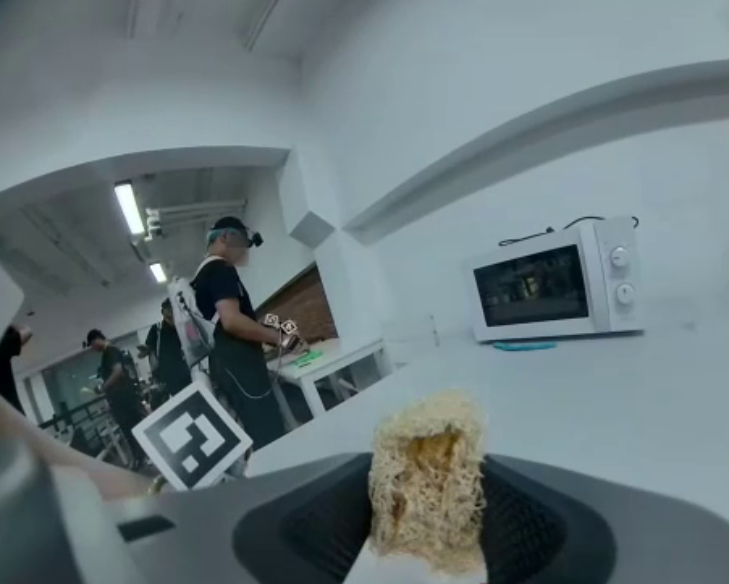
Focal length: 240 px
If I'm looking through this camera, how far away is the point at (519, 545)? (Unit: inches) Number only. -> 1.6
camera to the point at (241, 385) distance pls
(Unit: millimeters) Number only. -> 1123
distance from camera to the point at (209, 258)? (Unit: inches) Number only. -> 47.8
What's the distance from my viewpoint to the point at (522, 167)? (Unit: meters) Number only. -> 0.841
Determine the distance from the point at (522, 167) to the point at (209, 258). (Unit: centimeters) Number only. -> 149.8
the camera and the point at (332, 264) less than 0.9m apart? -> no
